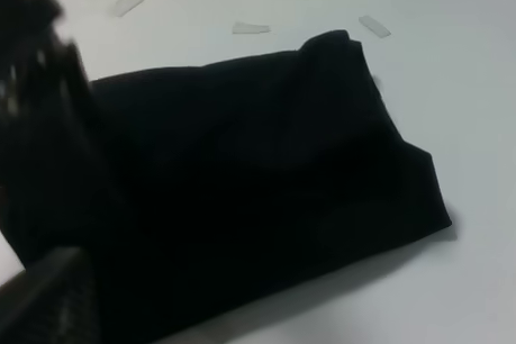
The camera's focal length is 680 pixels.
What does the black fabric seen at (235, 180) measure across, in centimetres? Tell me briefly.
To fit around the black fabric seen at (235, 180), the fingers should spread 24.9 centimetres.

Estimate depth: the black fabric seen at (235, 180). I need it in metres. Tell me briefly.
Measured from the camera, the black fabric seen at (235, 180) is 0.430 metres away.

